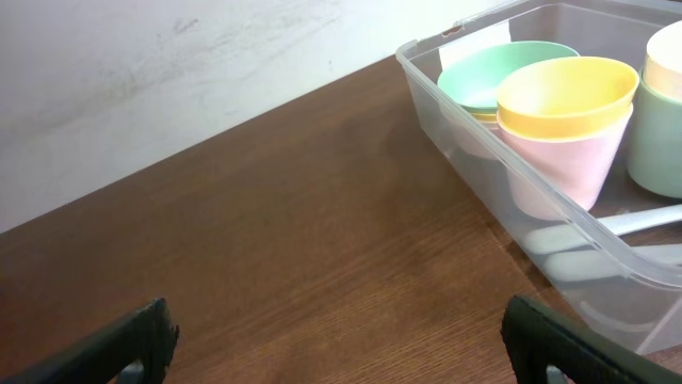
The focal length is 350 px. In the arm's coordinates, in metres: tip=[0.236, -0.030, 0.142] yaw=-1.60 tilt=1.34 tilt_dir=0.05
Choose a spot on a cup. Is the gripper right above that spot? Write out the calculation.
Cup: pixel (654, 156)
Spot straight below the gripper: below the picture
Offset right in the picture: about 0.186 m
Offset up in the picture: about 0.142 m
Picture right, in the arm's axes = (cos(yaw), sin(yaw)) = (cos(-1.60), sin(-1.60)) = (-0.029, -1.000)
Picture up, in the arm's axes = (-sin(yaw), cos(yaw)) = (1.000, -0.029)
Move = offset right * picture right + offset up * picture up = 0.186 * (-0.029, -1.000) + 0.142 * (1.000, -0.029) = (0.137, -0.190) m
Goal = tip + move = (0.236, -0.030) + (0.137, -0.190) = (0.373, -0.220) m
Distance to move = sqrt(0.137^2 + (-0.190)^2) = 0.234 m
Lined up (within 0.02 m)? 0.234 >= 0.02, so no
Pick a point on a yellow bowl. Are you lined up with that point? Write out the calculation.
Yellow bowl: pixel (565, 96)
Spot straight below the gripper: below the picture
Offset right in the picture: about 0.145 m
Offset up in the picture: about 0.181 m
Picture right, in the arm's axes = (cos(yaw), sin(yaw)) = (cos(-1.60), sin(-1.60)) = (-0.029, -1.000)
Picture up, in the arm's axes = (-sin(yaw), cos(yaw)) = (1.000, -0.029)
Move = offset right * picture right + offset up * picture up = 0.145 * (-0.029, -1.000) + 0.181 * (1.000, -0.029) = (0.177, -0.150) m
Goal = tip + move = (0.236, -0.030) + (0.177, -0.150) = (0.413, -0.180) m
Distance to move = sqrt(0.177^2 + (-0.150)^2) = 0.232 m
Lined up (within 0.02 m)? 0.232 >= 0.02, so no
